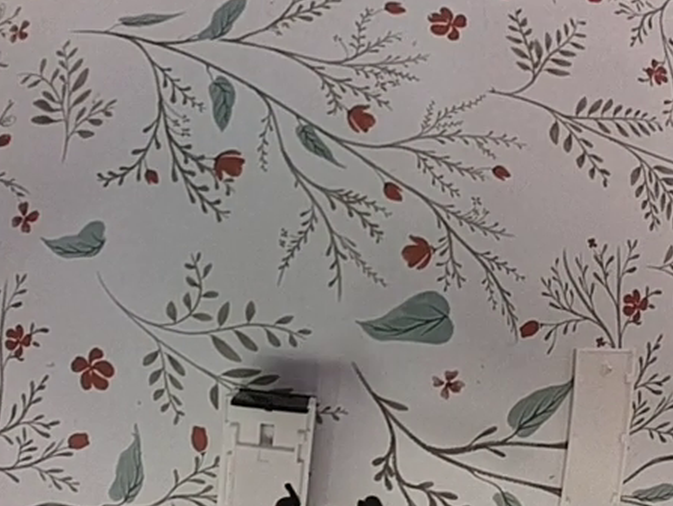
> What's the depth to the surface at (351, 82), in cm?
19.5 centimetres.
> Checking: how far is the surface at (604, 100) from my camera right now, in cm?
20.0 centimetres.
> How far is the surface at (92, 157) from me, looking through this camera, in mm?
186 millimetres.
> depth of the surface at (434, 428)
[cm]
17.8 centimetres.
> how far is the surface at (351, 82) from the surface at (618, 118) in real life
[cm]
11.9 centimetres.
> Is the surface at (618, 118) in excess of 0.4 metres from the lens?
No.
